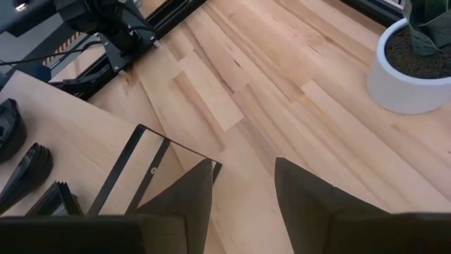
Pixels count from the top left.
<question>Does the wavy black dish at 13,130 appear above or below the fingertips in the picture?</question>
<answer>above</answer>
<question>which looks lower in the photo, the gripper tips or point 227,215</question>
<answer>point 227,215</answer>
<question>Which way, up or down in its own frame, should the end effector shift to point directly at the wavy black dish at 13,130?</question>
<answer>down</answer>
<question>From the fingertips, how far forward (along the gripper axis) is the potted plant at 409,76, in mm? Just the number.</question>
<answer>152</answer>
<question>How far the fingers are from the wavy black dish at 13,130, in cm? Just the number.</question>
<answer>35.9</answer>
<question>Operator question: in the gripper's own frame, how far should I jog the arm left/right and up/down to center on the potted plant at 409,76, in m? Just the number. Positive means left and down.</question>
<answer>[-0.189, -0.023]</answer>
